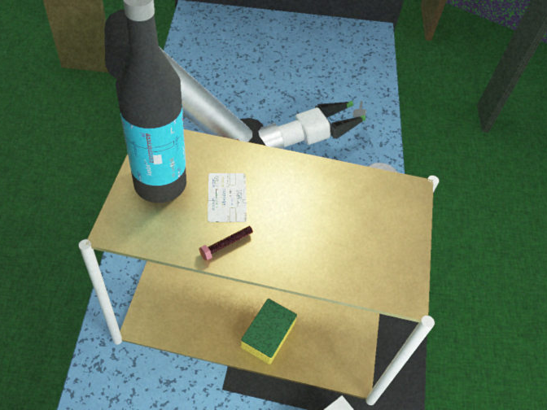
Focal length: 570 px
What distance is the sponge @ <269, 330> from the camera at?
The depth is 99.0cm.
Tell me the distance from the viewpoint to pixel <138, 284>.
About 105.9cm from the camera.
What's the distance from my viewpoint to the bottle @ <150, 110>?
Roughly 64.6cm.
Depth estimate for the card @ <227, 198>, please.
The depth is 80.5cm.
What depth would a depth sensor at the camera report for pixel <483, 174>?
Somewhere near 255.3cm.
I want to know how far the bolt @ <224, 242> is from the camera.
Maybe 74.5cm.
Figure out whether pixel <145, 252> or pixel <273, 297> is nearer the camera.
Pixel <145, 252> is nearer.
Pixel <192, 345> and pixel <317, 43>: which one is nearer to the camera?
Pixel <192, 345> is nearer.
